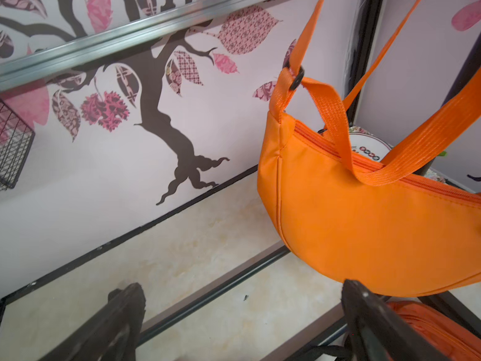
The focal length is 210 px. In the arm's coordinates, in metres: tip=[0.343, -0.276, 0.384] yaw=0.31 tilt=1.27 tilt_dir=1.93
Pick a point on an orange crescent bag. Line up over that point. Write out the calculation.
Orange crescent bag: at (391, 231)
Where the gripper would land: below the picture
Gap right in the picture ≈ 0.167 m
Gap up in the picture ≈ 0.109 m
Picture right, in the arm's axes = (cos(yaw), sin(yaw)) = (cos(0.31), sin(0.31)) = (0.952, 0.305)
Picture up, in the arm's axes = (-sin(yaw), cos(yaw)) = (-0.305, 0.952)
Move = gap right · picture right + gap up · picture up = 0.167 · (0.952, 0.305) + 0.109 · (-0.305, 0.952) = (0.126, 0.155) m
New position = tip + move = (0.343, -0.276) + (0.126, 0.155) = (0.469, -0.121) m
Length of the move = √(0.126² + 0.155²) = 0.200 m
Lined up before moving (within 0.02 m)? 0.200 ≥ 0.02, so no
